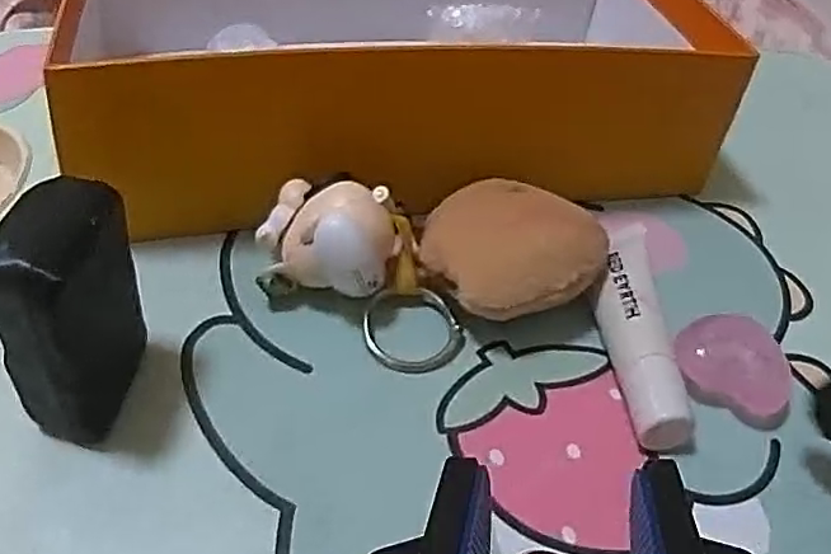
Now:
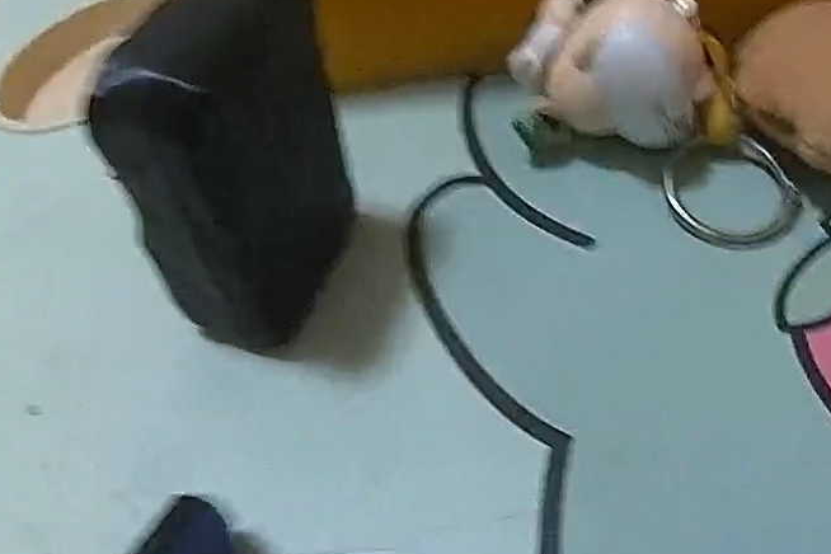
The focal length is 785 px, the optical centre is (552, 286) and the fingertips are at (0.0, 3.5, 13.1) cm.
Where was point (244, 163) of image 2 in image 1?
[81, 323]
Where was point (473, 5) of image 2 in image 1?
[232, 182]
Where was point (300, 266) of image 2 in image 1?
[111, 385]
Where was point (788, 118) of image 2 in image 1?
[452, 278]
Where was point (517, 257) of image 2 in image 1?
[258, 378]
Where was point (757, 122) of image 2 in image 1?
[432, 279]
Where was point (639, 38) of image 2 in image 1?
[344, 224]
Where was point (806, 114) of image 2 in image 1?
[463, 277]
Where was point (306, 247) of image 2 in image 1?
[116, 372]
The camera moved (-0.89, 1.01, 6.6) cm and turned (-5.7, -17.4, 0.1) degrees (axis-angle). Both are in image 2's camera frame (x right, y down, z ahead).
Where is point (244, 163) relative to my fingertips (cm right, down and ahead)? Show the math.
In image 1: (81, 323)
Lens distortion: too large to triangulate
Estimated depth: about 10.9 cm
Right of the camera: about -4.6 cm
Down from the camera: about -1.8 cm
From the fingertips = (right, down, depth) - fingertips = (-4.6, -1.8, 10.9) - (0.0, 3.5, 13.1) = (-4.6, -5.3, -2.2) cm
Between the fingers? no
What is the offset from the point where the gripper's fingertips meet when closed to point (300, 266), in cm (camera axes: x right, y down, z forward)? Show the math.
In image 1: (111, 385)
Lens distortion: too large to triangulate
Estimated depth: about 13.3 cm
Right of the camera = (x - centre x) * depth / focal length = (300 - 552) * 13.3 / 785 = -4.3 cm
Down from the camera = (y - centre y) * depth / focal length = (266 - 286) * 13.3 / 785 = -0.3 cm
From the fingertips = (right, down, depth) - fingertips = (-4.3, -0.3, 13.3) - (0.0, 3.5, 13.1) = (-4.3, -3.8, 0.2) cm
Between the fingers? no
